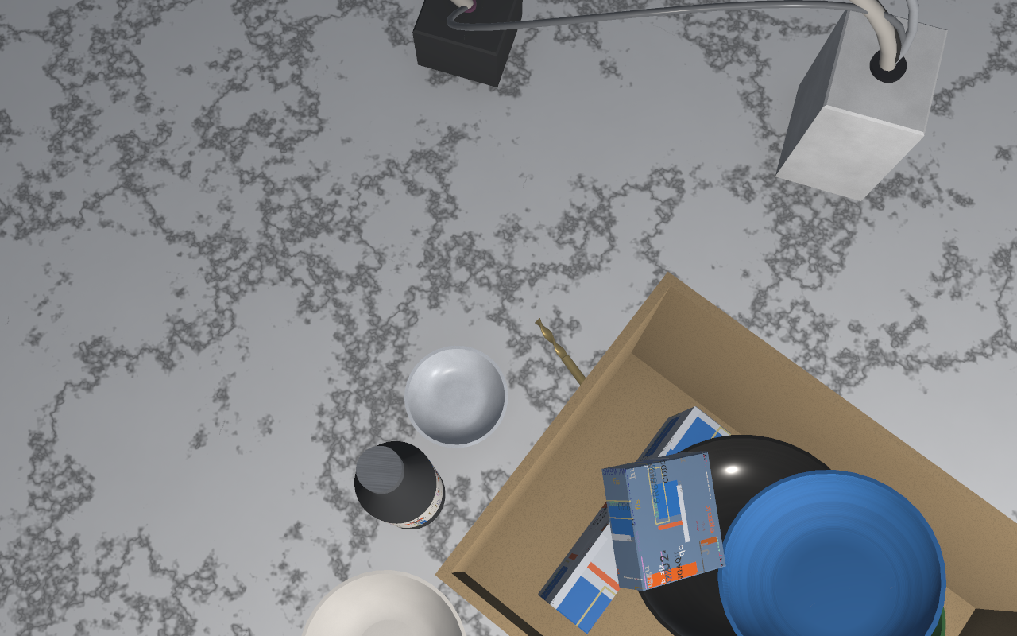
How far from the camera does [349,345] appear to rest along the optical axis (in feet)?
2.930

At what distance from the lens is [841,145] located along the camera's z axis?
2.761 ft

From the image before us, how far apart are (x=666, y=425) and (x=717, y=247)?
18.5 cm

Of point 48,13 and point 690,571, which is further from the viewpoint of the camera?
point 48,13

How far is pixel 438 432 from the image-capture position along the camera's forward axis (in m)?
0.862

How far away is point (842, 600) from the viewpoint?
0.665 metres

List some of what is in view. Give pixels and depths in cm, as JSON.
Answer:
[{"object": "box", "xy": [663, 519], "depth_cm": 65.2}]

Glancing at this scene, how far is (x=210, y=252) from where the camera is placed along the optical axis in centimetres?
91.5

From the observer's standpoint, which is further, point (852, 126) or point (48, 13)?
point (48, 13)

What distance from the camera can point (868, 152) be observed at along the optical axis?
839 millimetres

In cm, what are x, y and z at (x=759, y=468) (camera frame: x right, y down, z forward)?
(19.6, 11.7, 76.0)

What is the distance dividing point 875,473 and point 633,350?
240mm

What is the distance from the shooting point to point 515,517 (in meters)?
0.852

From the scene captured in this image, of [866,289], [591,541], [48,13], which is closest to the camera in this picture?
[591,541]

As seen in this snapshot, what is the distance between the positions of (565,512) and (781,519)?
0.700ft

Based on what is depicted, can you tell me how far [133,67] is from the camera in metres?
0.962

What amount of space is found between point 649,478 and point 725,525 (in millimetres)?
140

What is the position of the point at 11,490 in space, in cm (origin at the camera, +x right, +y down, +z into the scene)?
(-43.9, 15.2, 85.9)
